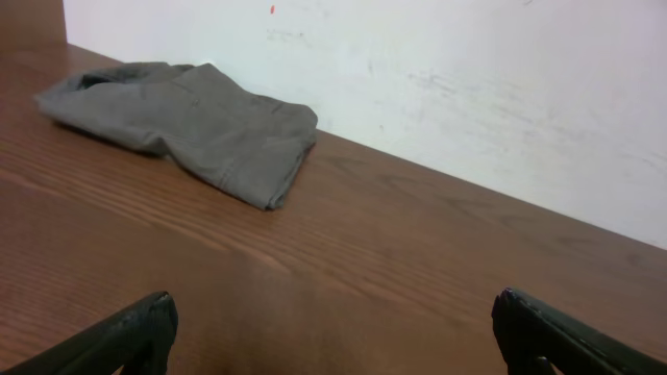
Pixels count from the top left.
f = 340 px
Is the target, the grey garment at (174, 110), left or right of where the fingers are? left
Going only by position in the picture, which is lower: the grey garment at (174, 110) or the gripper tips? the gripper tips
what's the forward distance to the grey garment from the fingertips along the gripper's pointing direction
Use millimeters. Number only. 355
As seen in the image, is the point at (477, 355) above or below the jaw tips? below
